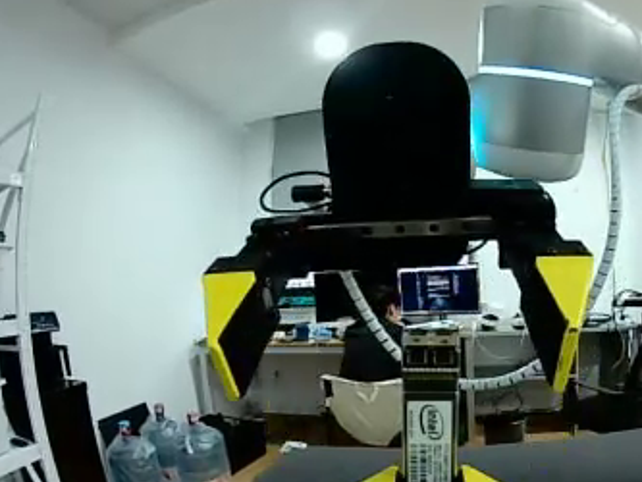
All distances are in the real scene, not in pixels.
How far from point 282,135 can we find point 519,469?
11.507ft

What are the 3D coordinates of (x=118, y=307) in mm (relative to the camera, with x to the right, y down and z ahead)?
(-1230, 325, 2195)

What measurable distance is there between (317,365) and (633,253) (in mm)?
2683

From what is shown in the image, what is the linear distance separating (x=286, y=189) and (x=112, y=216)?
1.668 metres

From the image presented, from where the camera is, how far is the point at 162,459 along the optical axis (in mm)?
1763

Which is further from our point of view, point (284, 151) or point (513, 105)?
point (284, 151)

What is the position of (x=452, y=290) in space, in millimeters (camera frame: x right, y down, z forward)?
(907, 335, 2701)

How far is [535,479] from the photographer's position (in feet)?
1.313

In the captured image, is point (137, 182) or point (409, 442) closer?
point (409, 442)

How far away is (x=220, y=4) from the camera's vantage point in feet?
6.227

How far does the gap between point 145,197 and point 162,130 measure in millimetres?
497

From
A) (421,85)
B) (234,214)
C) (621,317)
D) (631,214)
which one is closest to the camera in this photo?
(421,85)

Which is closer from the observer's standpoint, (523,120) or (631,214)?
(523,120)

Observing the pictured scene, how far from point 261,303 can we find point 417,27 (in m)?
2.456

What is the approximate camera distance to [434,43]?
90.83 inches

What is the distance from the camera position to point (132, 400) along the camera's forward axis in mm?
2160

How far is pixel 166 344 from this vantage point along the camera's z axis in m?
2.545

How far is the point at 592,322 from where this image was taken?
6.877 ft

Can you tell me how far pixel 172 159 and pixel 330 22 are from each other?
4.538 ft

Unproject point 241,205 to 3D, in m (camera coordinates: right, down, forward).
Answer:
(-0.702, -0.325, 3.538)

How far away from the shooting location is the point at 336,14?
6.745 ft

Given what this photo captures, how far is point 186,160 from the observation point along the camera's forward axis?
286.3 centimetres

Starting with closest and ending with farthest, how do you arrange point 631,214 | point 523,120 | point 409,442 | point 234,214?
point 409,442, point 523,120, point 631,214, point 234,214
